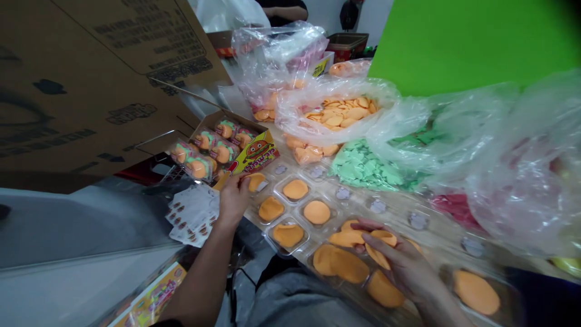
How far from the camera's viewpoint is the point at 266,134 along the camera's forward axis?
34.2 cm

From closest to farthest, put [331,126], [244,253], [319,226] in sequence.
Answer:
[319,226] → [331,126] → [244,253]

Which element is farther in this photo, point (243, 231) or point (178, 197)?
point (243, 231)

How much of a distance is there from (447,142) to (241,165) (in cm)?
47.8

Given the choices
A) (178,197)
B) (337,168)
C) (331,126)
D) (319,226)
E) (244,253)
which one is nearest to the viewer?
(319,226)

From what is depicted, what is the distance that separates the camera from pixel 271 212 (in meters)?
0.344

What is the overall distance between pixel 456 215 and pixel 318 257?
31.4cm

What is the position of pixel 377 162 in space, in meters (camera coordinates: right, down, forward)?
(0.207, -0.001, 0.351)

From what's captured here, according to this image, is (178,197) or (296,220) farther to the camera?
(178,197)

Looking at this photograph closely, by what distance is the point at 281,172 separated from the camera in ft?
1.398

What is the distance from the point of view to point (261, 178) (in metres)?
0.356

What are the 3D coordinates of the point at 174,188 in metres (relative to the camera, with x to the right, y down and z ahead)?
(-0.822, 0.235, 0.980)

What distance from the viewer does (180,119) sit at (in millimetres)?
461

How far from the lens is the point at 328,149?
0.422 metres

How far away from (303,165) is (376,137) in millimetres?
197

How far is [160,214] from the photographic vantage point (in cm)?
72.0

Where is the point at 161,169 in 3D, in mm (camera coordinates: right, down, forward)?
(-1166, 77, 1253)

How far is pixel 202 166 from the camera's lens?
0.317m

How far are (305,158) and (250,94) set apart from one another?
0.373 metres

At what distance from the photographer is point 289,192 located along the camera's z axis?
373mm

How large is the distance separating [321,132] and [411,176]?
0.774 ft

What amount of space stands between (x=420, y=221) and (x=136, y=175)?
1.623 m

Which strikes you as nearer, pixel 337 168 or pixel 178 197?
pixel 337 168
